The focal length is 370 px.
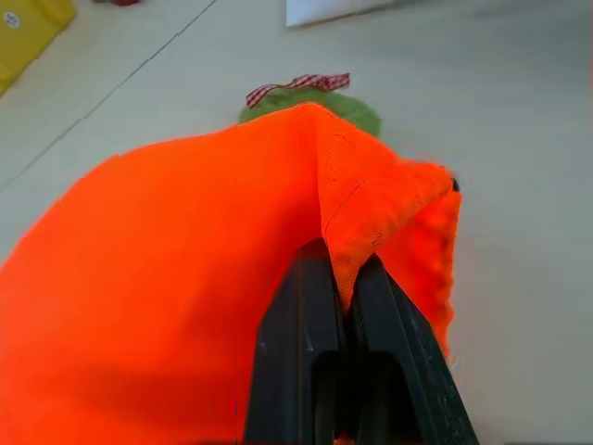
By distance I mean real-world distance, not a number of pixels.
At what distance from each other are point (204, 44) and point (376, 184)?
260 millimetres

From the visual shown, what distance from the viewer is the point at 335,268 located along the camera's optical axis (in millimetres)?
71

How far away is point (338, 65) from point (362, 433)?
0.720 feet

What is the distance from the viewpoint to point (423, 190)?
8.4cm

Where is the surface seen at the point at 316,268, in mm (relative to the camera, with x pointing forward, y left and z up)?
(73, -4, -9)

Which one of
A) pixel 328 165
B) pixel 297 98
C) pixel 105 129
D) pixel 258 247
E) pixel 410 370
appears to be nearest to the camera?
pixel 410 370

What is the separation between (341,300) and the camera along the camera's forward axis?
0.226 ft

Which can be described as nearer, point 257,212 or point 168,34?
point 257,212

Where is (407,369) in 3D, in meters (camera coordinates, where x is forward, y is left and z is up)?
(0.057, -0.017, -0.023)

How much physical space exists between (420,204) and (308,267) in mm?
30

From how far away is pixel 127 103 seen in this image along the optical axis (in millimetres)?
266

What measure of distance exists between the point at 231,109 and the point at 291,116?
133 mm

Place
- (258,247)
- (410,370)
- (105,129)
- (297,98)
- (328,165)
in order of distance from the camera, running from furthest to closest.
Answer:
(105,129)
(297,98)
(258,247)
(328,165)
(410,370)

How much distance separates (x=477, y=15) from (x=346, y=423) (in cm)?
25.9

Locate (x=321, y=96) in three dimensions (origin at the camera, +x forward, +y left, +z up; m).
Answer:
(0.199, -0.013, 0.069)

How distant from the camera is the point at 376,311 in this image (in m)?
0.064

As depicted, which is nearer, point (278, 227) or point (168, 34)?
point (278, 227)

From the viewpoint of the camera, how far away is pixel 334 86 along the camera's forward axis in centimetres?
20.0

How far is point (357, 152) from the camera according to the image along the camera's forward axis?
89 millimetres

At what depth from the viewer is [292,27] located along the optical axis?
0.269 meters

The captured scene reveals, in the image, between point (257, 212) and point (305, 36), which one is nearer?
point (257, 212)

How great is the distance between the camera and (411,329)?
0.063 m

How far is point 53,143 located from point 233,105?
0.454ft
